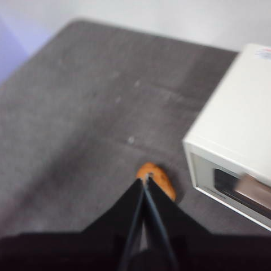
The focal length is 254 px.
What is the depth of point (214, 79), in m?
0.639
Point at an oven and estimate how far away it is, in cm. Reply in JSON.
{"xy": [260, 124], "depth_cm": 32.1}
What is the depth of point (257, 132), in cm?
31.6
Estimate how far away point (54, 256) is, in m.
0.052
